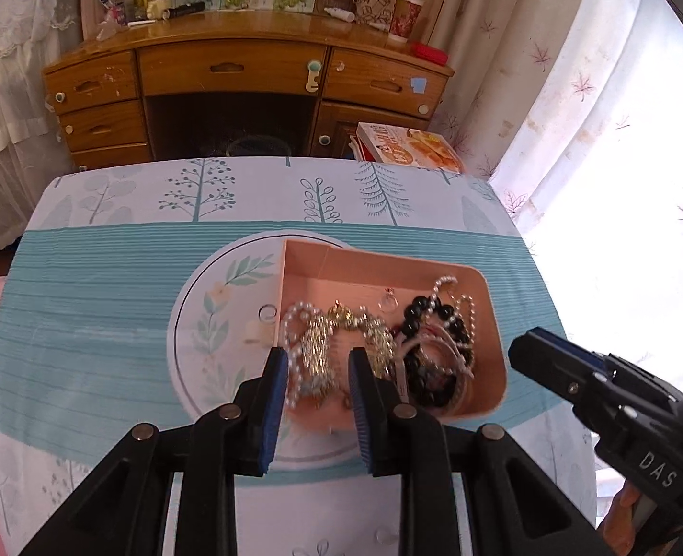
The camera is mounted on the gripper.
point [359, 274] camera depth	246 millimeters
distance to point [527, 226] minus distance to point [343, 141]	-299 millimeters
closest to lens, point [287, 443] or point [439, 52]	point [287, 443]
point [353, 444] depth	188 millimeters
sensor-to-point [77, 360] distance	159 millimeters
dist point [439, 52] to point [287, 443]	891 millimeters
